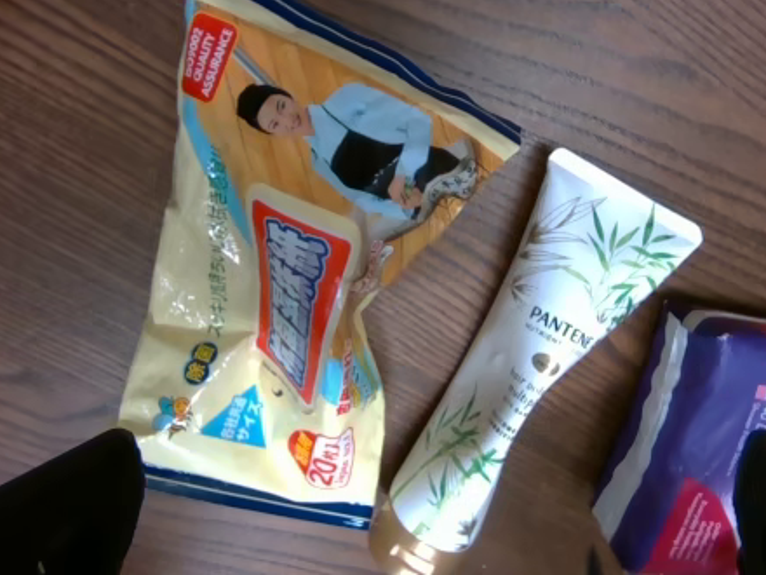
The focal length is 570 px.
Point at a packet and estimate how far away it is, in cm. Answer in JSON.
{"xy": [340, 154], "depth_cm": 20.0}
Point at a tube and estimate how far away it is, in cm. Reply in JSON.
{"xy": [606, 244], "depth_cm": 24.1}
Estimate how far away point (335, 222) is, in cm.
19.9
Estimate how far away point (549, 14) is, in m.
0.24
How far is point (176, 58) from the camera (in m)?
0.23
